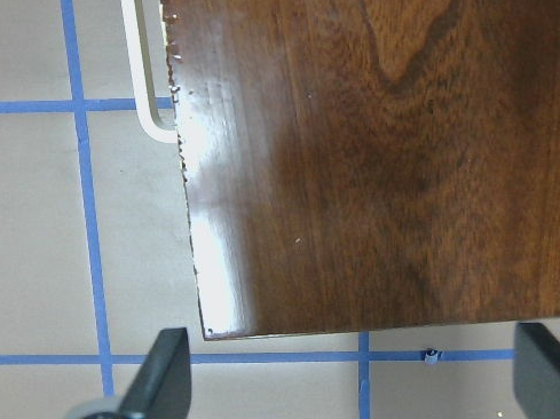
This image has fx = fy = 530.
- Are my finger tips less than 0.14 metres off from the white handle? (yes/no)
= no
